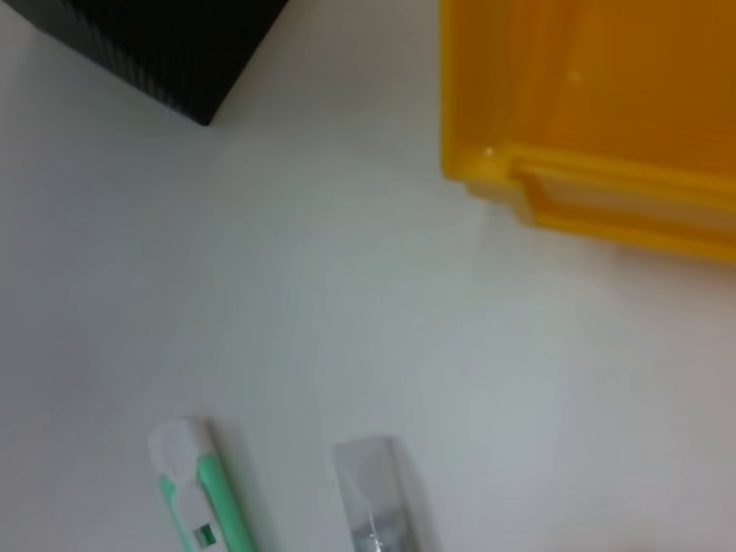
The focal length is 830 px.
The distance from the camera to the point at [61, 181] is 26 cm.
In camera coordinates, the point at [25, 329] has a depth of 25 cm.
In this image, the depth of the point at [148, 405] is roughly 24 cm.
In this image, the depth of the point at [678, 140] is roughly 22 cm.
